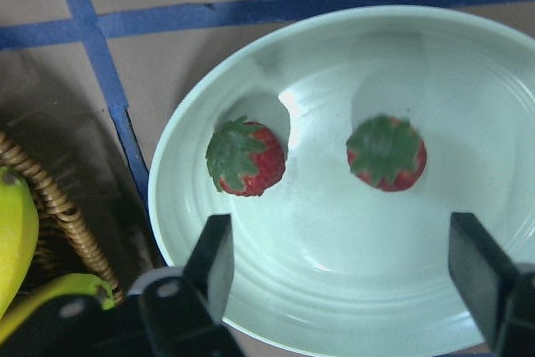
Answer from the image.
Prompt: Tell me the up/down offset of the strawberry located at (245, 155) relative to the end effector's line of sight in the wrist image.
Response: Nudge it 1.9 cm up.

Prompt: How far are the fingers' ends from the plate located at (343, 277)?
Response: I'd put it at 10.0 cm.

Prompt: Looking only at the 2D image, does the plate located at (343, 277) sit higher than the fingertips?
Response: No.

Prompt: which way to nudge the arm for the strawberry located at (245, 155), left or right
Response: Left, no doubt.

